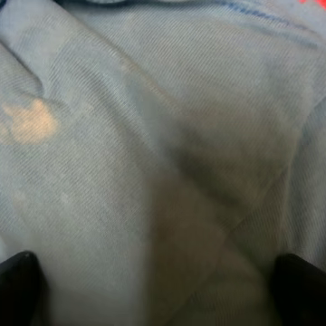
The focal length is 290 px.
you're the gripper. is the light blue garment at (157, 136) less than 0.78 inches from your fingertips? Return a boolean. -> false
